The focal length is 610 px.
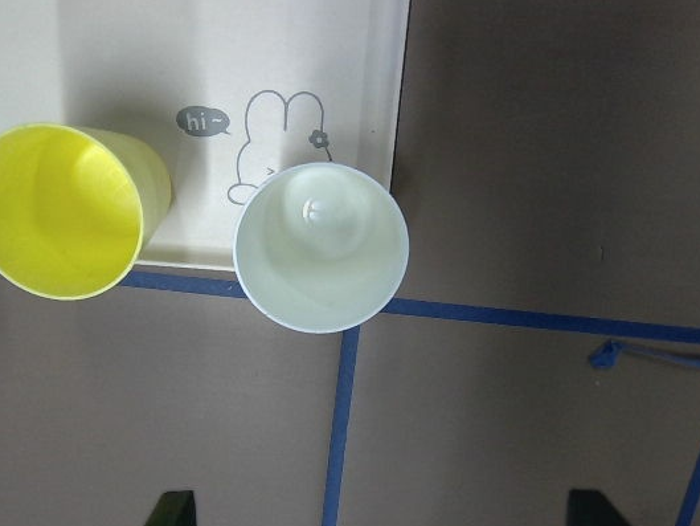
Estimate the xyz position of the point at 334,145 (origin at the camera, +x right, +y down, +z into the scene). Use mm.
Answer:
(-9, -64, 338)

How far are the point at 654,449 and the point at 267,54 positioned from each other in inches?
13.40

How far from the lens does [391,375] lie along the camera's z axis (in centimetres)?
38.1

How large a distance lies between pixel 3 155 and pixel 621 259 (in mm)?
325

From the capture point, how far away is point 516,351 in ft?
1.24

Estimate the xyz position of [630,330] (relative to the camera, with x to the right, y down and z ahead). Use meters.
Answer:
(0.169, 0.041, 0.372)

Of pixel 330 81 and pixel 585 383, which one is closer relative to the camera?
pixel 330 81

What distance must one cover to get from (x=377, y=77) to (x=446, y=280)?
0.12 metres

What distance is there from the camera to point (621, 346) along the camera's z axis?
1.232 ft

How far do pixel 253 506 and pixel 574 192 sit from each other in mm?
285

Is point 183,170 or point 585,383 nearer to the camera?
point 183,170

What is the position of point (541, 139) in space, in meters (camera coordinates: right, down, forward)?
(0.105, -0.067, 0.340)

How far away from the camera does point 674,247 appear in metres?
0.36

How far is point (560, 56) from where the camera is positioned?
32.7 cm

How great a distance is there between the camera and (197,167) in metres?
0.34

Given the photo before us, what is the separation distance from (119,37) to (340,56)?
0.379 ft

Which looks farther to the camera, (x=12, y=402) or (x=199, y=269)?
(x=12, y=402)

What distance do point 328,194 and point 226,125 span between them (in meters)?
0.07

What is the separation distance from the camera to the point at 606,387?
1.261ft

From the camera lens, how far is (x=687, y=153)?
34.2 centimetres

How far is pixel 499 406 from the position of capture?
0.39 meters
